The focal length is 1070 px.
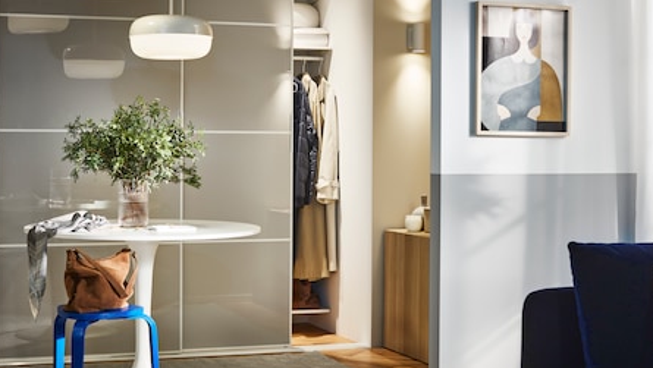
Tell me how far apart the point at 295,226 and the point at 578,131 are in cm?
231

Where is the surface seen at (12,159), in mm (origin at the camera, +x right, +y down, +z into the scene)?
(-1586, -126, 5388)

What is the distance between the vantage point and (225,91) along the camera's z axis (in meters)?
5.79

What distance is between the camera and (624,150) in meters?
4.55

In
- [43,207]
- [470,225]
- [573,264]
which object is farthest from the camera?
[43,207]

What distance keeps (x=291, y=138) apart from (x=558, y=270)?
1954 millimetres

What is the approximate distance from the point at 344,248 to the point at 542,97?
213 centimetres

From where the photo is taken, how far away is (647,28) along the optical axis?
4452 mm

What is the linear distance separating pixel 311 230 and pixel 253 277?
0.61 metres

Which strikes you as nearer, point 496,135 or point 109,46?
point 496,135

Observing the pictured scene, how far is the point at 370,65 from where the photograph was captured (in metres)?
6.05

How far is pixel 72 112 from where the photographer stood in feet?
18.1

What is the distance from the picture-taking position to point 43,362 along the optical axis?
217 inches

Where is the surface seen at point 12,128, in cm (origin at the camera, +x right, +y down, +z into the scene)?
(-159, -28, 539)

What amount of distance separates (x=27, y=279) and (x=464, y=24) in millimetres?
2596

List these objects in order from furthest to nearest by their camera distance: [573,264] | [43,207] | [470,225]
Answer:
[43,207] → [470,225] → [573,264]

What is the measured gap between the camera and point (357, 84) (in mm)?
6125

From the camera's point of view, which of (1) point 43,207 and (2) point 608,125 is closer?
(2) point 608,125

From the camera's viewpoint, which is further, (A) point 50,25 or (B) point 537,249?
(A) point 50,25

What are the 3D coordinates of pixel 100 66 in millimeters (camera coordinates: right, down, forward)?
(-1173, -609, 5547)

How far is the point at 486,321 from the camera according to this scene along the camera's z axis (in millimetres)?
4351

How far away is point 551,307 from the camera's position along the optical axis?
3.24 meters

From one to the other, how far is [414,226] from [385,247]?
30 centimetres
